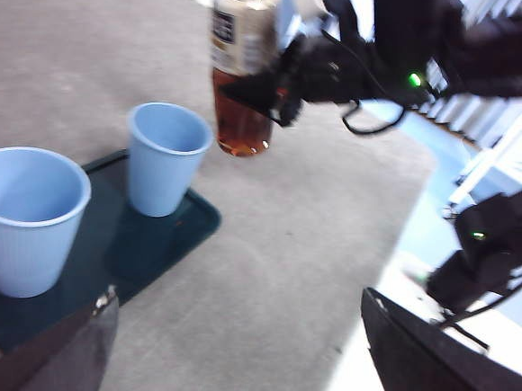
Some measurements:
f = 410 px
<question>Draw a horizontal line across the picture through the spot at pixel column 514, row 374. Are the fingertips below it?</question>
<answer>no</answer>
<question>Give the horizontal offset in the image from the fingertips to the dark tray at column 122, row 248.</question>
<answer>left: 12.6 cm</answer>
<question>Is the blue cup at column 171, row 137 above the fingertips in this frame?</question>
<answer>yes</answer>
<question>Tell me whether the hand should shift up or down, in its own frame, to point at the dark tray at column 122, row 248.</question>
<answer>down</answer>
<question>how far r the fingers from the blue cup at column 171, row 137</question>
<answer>38.1 cm</answer>
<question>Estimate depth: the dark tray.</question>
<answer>43.5 cm</answer>
